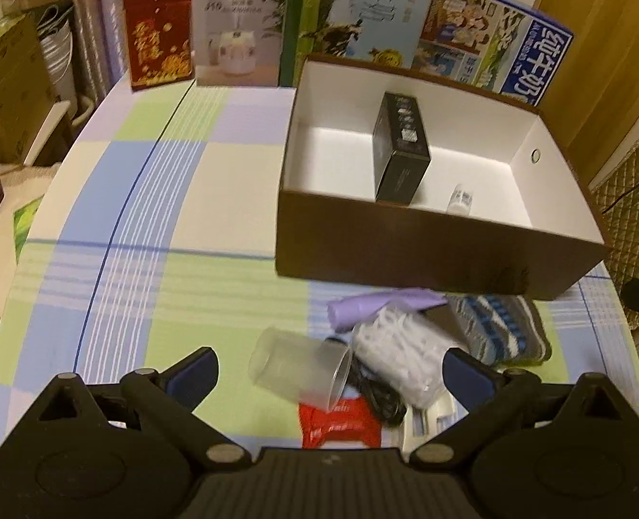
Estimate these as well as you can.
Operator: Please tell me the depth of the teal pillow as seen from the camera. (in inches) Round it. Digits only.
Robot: teal pillow not visible
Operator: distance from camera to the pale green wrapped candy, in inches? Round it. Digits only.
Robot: not in frame
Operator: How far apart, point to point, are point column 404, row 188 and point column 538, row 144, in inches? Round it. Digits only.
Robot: 9
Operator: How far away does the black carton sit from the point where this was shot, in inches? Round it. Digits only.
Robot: 14
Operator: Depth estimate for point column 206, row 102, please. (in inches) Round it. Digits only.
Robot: 19
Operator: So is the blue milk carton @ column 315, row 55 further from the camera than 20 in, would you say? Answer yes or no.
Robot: can't see any blue milk carton
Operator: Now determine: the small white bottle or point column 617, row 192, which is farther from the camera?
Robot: point column 617, row 192
